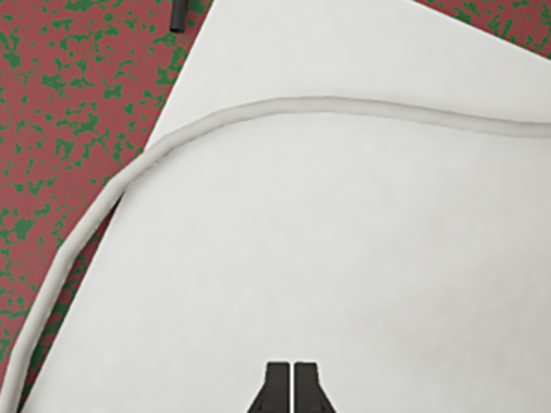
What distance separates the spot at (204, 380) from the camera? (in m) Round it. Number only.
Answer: 0.18
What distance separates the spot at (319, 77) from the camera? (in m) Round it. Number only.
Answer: 0.19
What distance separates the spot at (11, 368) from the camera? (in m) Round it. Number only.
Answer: 0.17
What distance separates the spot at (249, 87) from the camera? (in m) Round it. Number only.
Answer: 0.18
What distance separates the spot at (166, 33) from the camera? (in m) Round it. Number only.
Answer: 0.18
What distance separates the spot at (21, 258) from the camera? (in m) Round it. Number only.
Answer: 0.18
